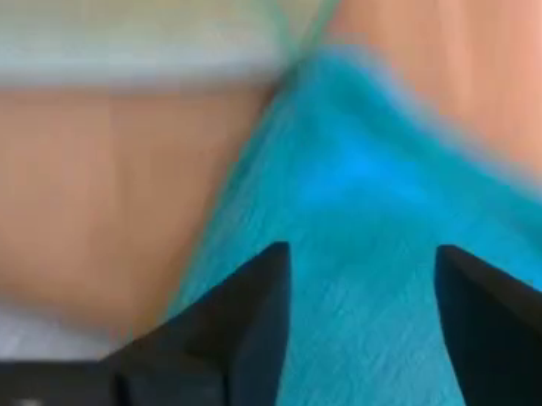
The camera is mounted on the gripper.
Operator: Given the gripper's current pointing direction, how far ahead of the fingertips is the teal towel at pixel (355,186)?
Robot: 56 millimeters
